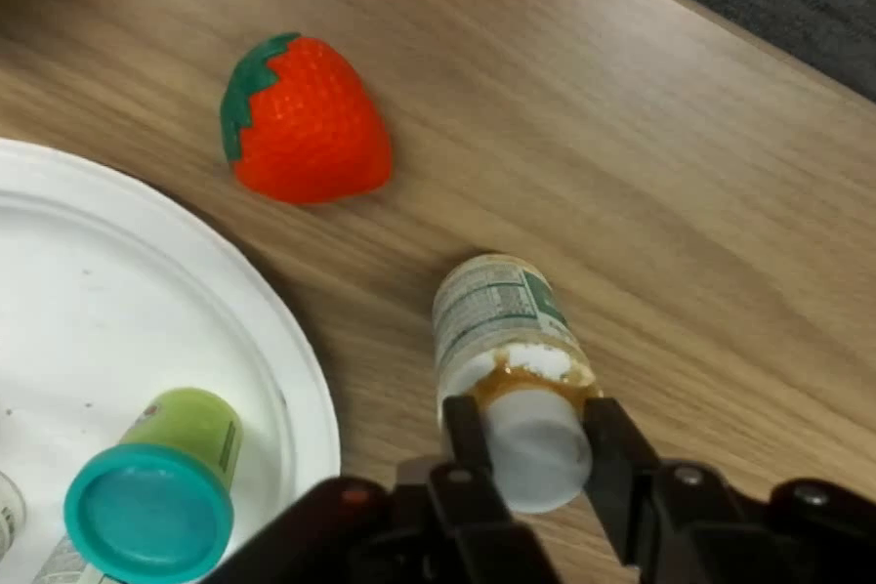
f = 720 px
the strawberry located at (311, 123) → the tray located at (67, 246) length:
10.6 cm
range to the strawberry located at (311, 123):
18.7 cm
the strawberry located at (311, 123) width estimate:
4.3 cm
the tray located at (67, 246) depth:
24.0 cm
